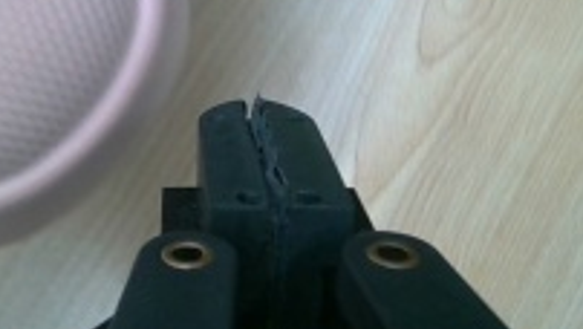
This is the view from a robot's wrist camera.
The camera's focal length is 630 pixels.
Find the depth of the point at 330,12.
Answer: Around 0.231 meters
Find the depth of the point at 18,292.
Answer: Around 0.207 meters
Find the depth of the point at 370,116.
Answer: Around 0.220 meters
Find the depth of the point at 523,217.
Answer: Around 0.211 meters
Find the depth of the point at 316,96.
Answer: Around 0.223 meters
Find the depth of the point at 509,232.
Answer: Around 0.210 meters
